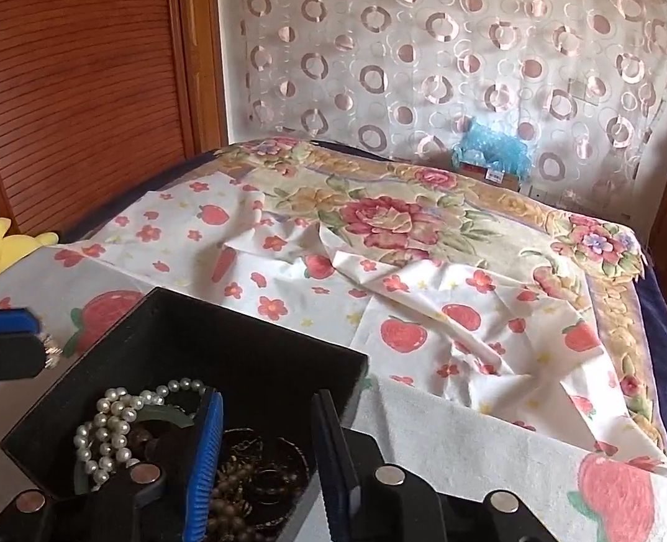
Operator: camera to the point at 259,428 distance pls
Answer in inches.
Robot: 7.4 inches
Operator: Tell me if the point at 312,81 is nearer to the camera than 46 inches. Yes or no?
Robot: no
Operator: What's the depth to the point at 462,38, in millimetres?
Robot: 1495 millimetres
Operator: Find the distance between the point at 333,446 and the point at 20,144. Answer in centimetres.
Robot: 95.1 centimetres
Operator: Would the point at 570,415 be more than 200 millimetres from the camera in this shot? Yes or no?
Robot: yes
